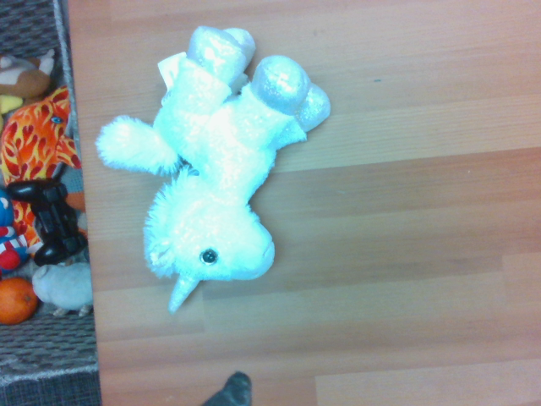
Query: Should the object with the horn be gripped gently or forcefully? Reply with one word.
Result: Gently
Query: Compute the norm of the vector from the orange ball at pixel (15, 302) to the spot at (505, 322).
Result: around 728 millimeters
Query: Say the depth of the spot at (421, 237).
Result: around 435 millimeters
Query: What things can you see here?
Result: I can see a white plush unicorn on a wooden surface, with a grey basket of assorted toys and a round orange item beside it.
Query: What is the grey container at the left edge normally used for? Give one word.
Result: Storage
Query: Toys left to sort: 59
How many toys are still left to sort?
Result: There are 59 toys left to sort.
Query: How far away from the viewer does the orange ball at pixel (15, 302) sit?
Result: around 831 millimeters
